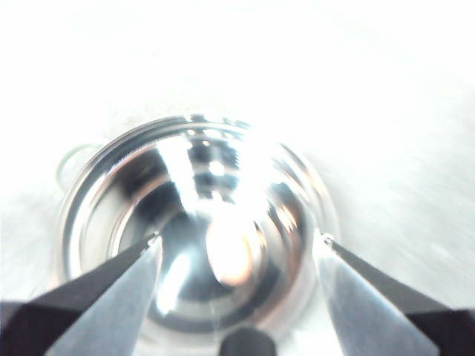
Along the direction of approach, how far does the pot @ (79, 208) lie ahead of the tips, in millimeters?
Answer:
Around 141 mm forward.
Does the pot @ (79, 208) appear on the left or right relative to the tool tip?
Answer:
Left, I think.
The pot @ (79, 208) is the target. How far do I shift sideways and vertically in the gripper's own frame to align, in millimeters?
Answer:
Shift 139 mm left and 56 mm down.
